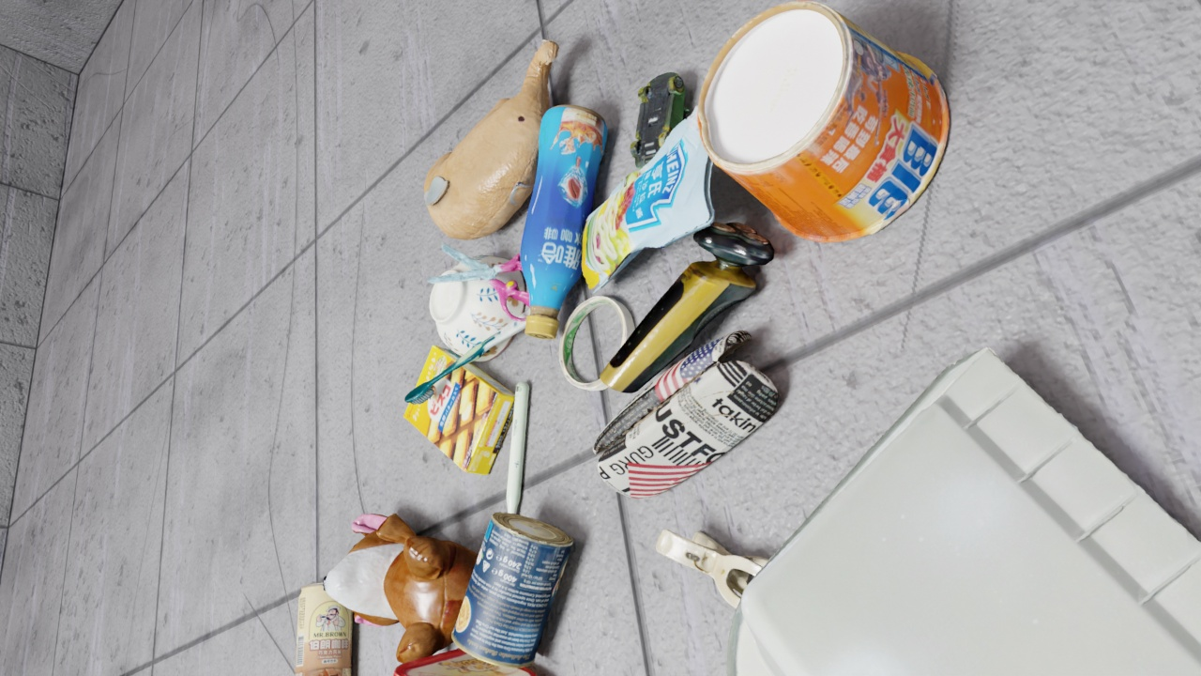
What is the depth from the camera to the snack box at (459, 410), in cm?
89.0
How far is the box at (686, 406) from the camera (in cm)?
67.3
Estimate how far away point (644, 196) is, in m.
0.690
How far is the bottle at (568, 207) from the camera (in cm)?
81.5
